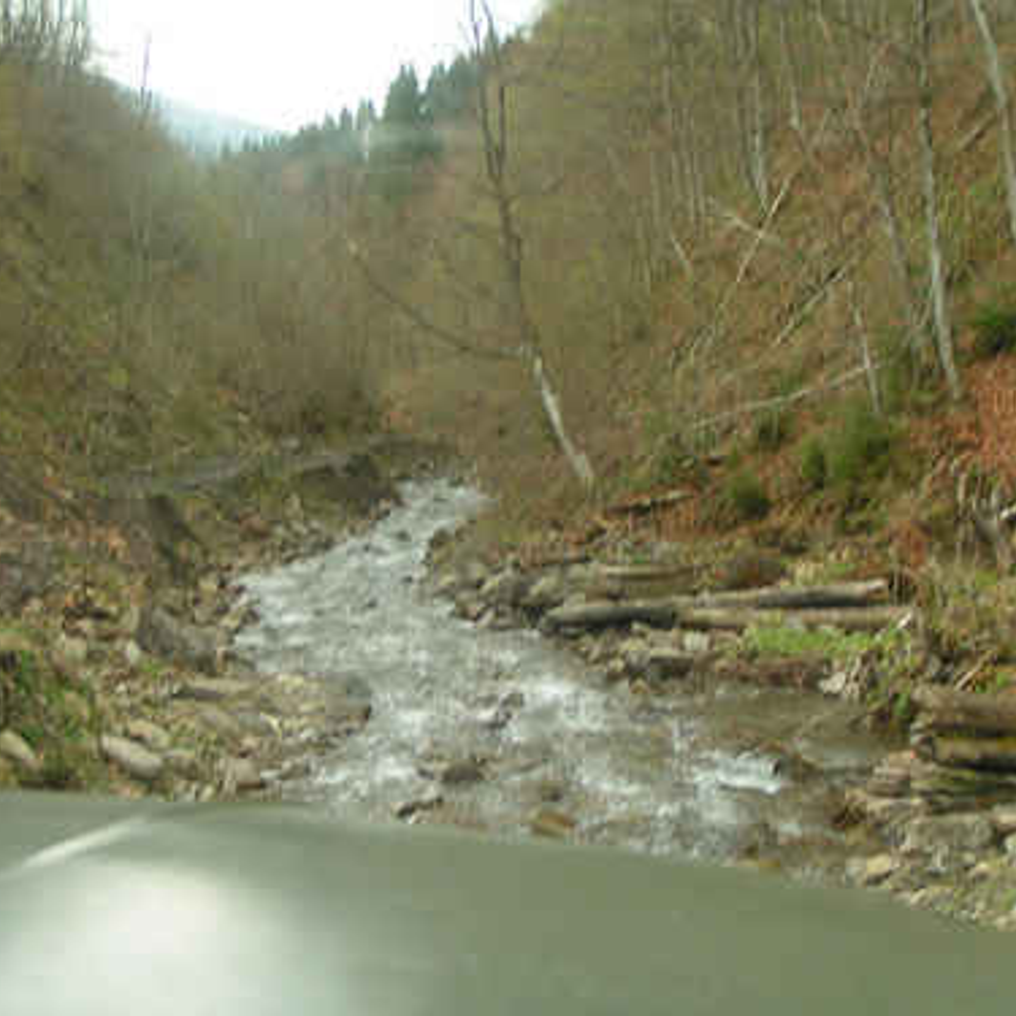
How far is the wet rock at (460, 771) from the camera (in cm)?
637.9
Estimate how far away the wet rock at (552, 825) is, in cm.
549.0
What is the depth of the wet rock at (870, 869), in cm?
437.1
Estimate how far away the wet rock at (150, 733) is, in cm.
673.4
